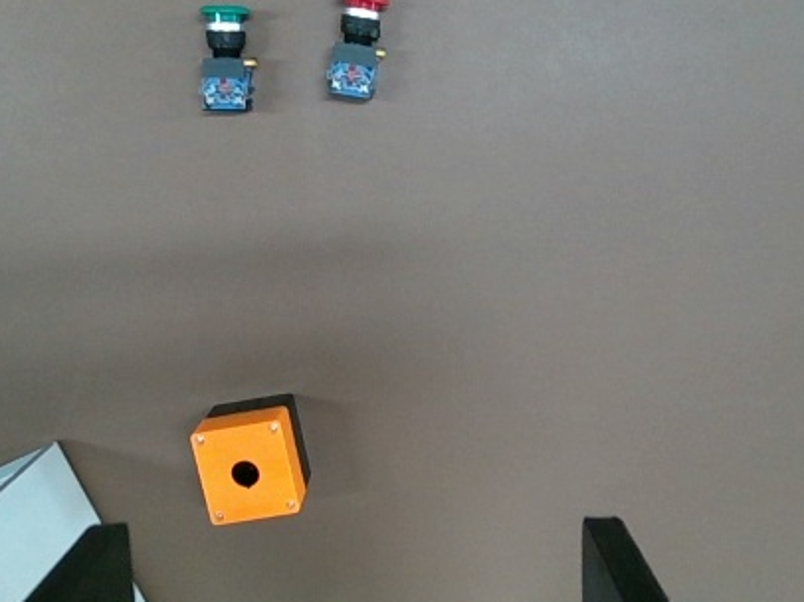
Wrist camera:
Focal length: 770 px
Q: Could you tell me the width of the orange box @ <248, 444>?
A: 0.082 m.
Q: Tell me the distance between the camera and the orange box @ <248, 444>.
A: 0.590 m.
